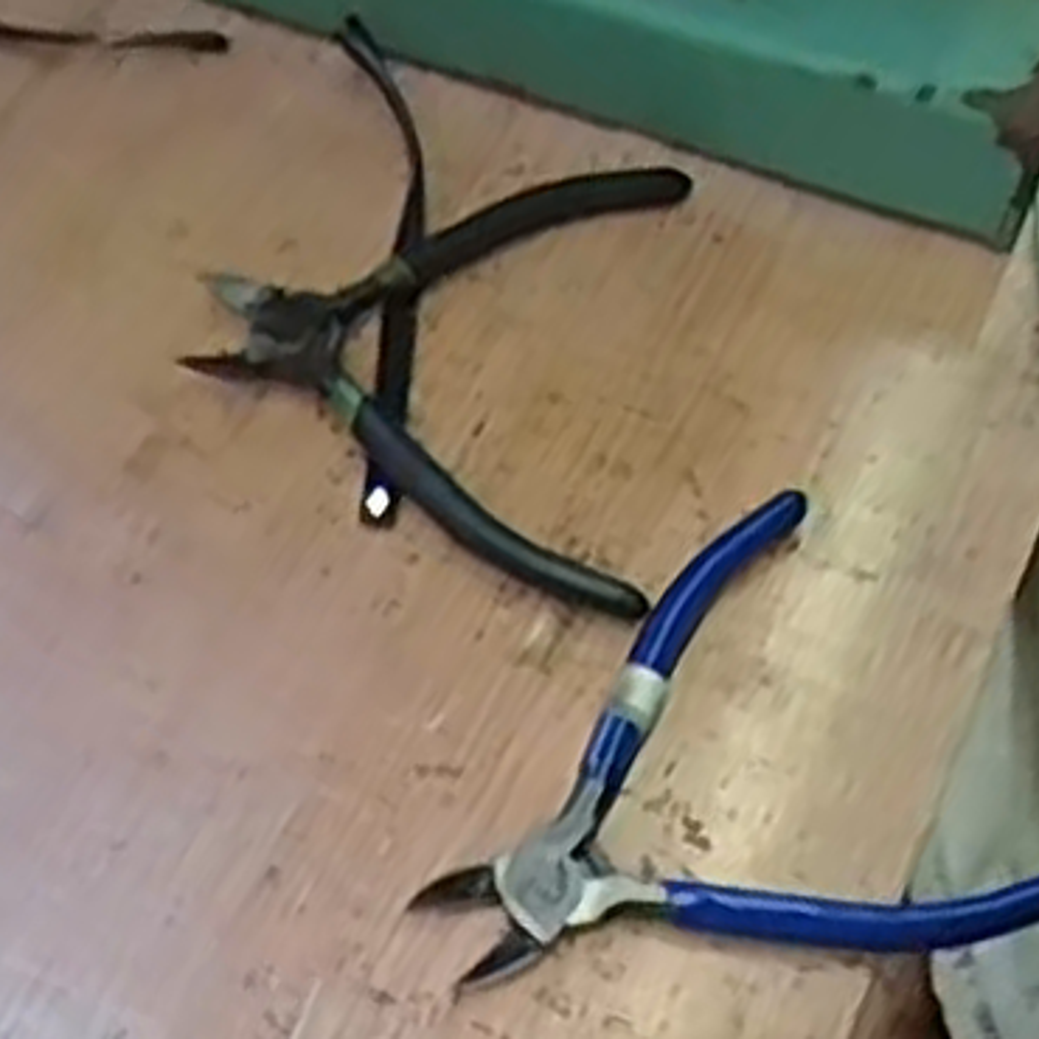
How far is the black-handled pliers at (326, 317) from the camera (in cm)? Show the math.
Opposite edges: (206, 276), (646, 608)
Actual size parallel to the image plane ~ 12.6 cm
Size in the image = sqrt((646 - 206)**2 + (608 - 276)**2) = 551 px
Focal length ~ 1810 px
Depth = focal length * actual size / size in the image = 1810 * 12.6 / 551 = 41.4 cm
